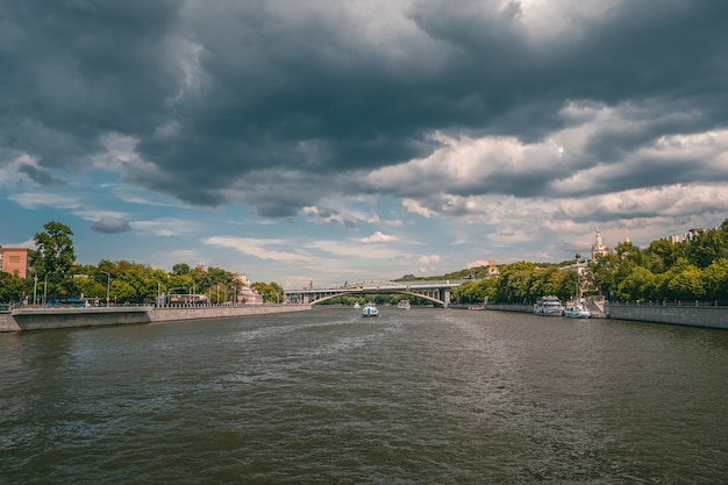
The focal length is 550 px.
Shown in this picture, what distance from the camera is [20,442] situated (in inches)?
697

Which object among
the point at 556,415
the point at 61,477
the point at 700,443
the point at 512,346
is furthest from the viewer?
the point at 512,346

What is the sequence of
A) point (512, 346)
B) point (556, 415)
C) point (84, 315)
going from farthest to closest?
point (84, 315), point (512, 346), point (556, 415)

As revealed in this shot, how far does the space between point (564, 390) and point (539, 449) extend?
437 inches

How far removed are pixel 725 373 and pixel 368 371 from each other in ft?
68.4

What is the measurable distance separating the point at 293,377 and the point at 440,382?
8239 millimetres

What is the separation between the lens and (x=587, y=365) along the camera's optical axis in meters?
35.9

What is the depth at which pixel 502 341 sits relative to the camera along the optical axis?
5625 centimetres

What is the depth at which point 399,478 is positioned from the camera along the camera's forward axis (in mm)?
14125

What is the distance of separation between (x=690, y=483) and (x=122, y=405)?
68.5 ft

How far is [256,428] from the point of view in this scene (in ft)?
63.2

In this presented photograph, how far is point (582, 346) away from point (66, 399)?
1656 inches

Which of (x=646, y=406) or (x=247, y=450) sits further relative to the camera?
(x=646, y=406)

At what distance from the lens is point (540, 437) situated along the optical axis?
1802cm

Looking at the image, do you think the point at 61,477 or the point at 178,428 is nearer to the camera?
the point at 61,477

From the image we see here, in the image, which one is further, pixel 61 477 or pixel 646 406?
pixel 646 406

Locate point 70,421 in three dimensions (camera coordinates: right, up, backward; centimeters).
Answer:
(-1104, -674, -2053)

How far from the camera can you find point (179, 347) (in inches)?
1964

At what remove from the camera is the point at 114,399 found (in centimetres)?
2458

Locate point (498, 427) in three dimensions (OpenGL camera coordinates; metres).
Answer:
(4.78, -6.58, -19.44)

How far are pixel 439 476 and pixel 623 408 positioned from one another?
1185 centimetres

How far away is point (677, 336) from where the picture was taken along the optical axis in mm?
59656

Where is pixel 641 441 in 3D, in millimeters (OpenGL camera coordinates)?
(8947, -6415, -17609)
